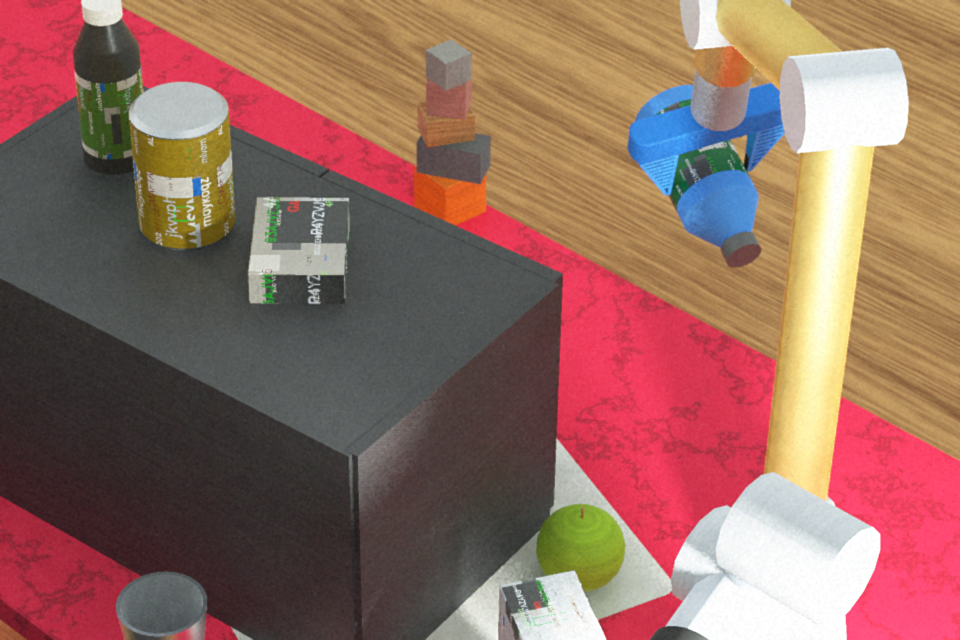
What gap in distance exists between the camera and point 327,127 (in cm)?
247.3

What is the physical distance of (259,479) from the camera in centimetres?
180.9

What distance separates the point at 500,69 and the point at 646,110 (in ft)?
5.453

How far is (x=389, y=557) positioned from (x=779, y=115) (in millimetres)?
467

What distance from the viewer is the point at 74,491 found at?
197.5 cm

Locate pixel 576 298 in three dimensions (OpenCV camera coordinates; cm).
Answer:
(8.7, -1.9, 226.4)

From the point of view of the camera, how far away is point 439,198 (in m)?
2.327

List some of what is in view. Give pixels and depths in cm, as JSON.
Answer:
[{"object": "bottle", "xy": [711, 189], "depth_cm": 198.5}]

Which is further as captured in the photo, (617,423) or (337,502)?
(617,423)

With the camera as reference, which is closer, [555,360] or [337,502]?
[337,502]

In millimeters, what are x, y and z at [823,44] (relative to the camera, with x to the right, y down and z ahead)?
(228, -183, 1665)

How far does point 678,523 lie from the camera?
2.034m

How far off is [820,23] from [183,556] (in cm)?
211.1

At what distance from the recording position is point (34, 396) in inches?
76.32

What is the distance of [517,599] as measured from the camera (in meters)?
1.742

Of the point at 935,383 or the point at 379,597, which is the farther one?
the point at 935,383

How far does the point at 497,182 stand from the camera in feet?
11.365

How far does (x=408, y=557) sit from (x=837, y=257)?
401mm
